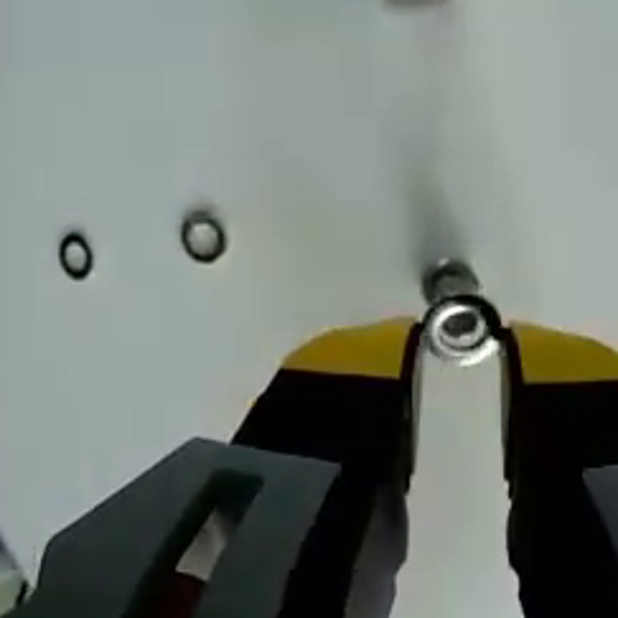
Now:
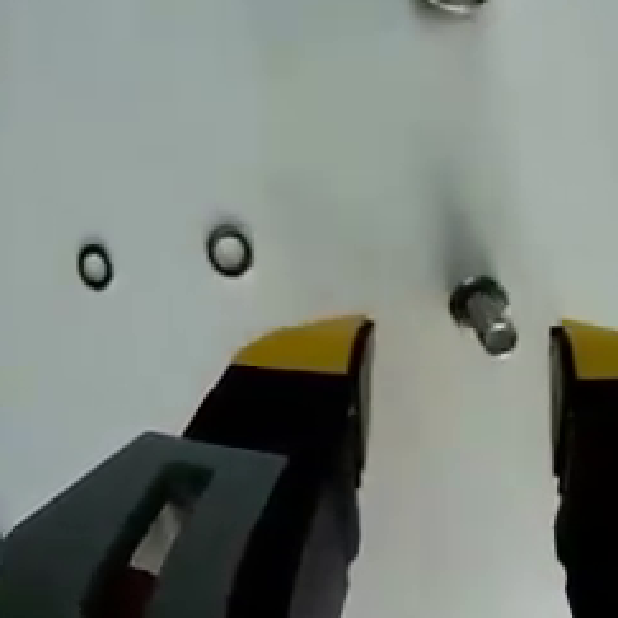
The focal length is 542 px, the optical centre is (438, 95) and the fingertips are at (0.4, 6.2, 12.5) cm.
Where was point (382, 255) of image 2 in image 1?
[357, 240]
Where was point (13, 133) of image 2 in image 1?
out of view
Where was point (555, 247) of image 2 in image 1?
[530, 233]
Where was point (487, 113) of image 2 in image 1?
[457, 97]
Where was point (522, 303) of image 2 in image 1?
[497, 288]
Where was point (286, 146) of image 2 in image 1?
[258, 132]
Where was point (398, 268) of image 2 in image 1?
[371, 253]
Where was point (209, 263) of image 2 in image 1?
[184, 249]
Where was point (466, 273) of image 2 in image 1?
[438, 256]
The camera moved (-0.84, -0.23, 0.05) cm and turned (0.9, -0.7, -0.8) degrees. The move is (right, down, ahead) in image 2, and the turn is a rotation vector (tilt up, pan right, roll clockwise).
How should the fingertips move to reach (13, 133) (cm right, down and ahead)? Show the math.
Match in image 1: out of view, so can't triangulate
Depth ≈ 18.7 cm
Right of the camera ≈ -19.0 cm
Down from the camera ≈ 1.7 cm
Offset = (right, down, depth) - fingertips = (-19.0, 1.7, 18.7) - (0.4, 6.2, 12.5) = (-19.4, -4.5, 6.2) cm
Is that point where the fingertips would close? no
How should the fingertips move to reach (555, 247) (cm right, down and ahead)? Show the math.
Match in image 1: (530, 233)
Lens distortion: too large to triangulate
Depth ≈ 18.2 cm
Right of the camera ≈ 4.1 cm
Down from the camera ≈ 5.4 cm
Offset = (right, down, depth) - fingertips = (4.1, 5.4, 18.2) - (0.4, 6.2, 12.5) = (3.7, -0.8, 5.7) cm
Is that point where the fingertips would close? no
